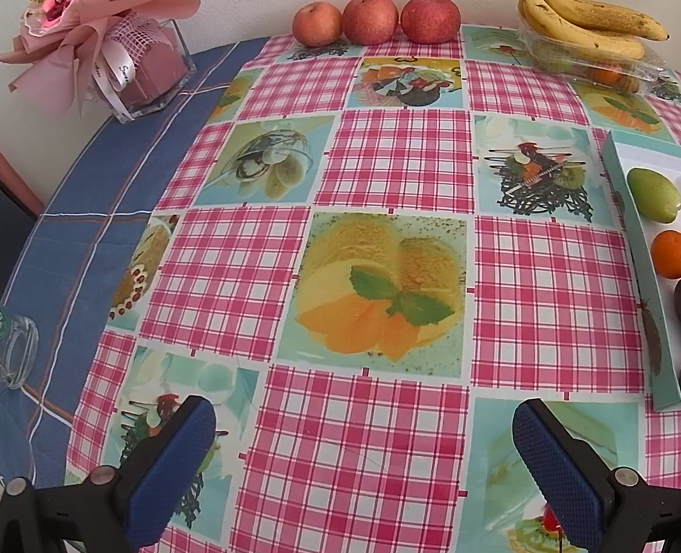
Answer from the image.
Depth reading at the point at <421, 109>?

Approx. 305 millimetres.

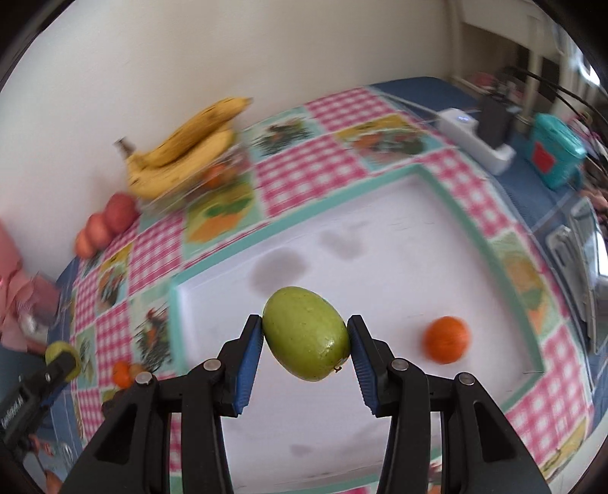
Depth reading at the point at <406, 226>?

Approx. 202 millimetres.

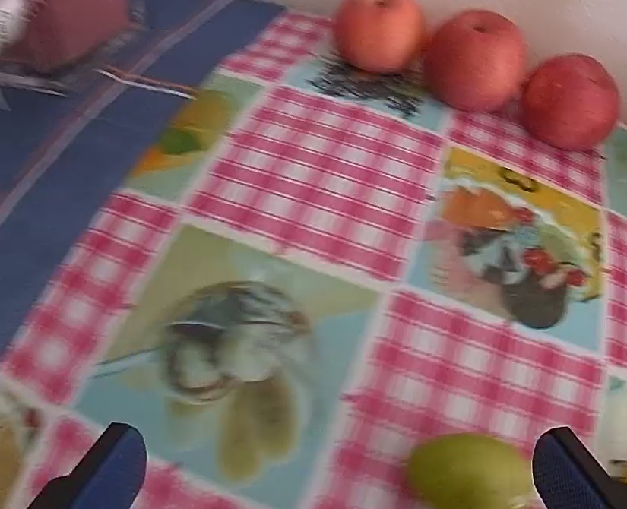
Depth reading at the point at <64, 437>?

Approx. 179 millimetres.

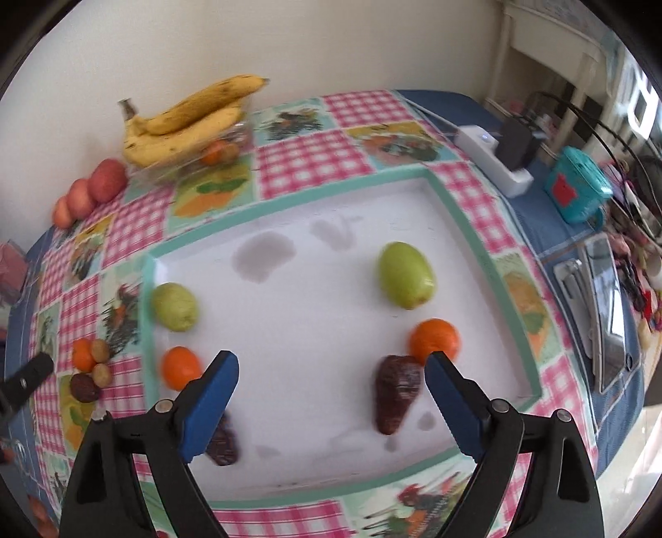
Depth reading at the point at <538, 346>?

Approx. 168 millimetres.

